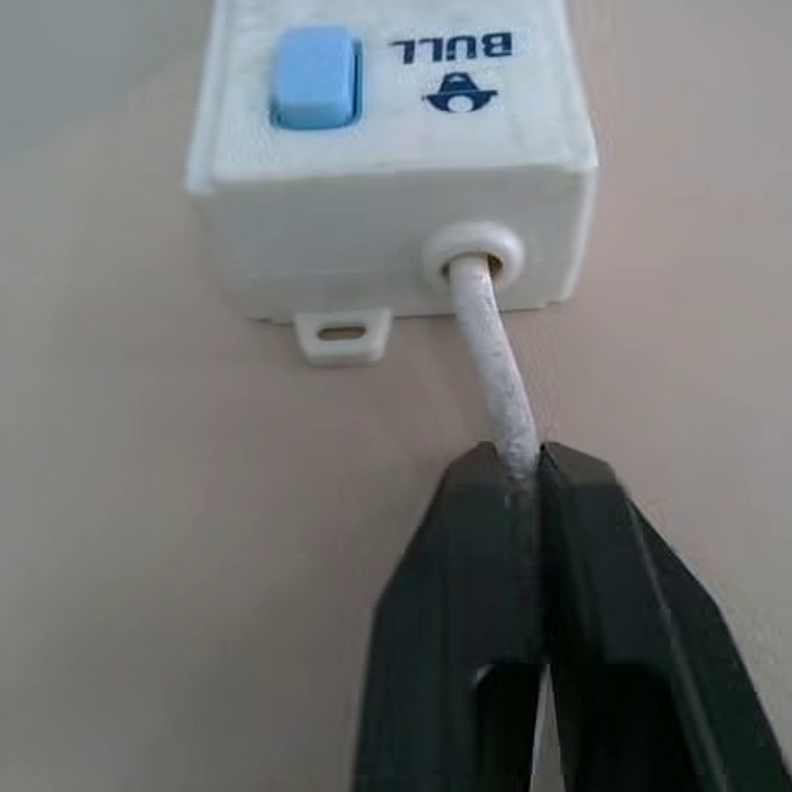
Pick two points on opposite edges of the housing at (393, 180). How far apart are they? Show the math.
Actual span ≈ 5.8 cm
Opposite edges: (187, 180), (595, 180)
Apparent span = 595 − 187 = 408 px
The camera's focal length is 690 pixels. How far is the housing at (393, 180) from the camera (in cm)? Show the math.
Distance from the camera = focal length × actual span / apparent span = 690 × 5.8 / 408 = 9.8 cm
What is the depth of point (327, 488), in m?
0.106
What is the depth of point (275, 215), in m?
0.100
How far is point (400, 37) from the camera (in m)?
0.106
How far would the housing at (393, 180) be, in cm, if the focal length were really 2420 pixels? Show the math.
Distance from the camera = focal length × actual span / apparent span = 2420 × 5.8 / 408 = 34.4 cm
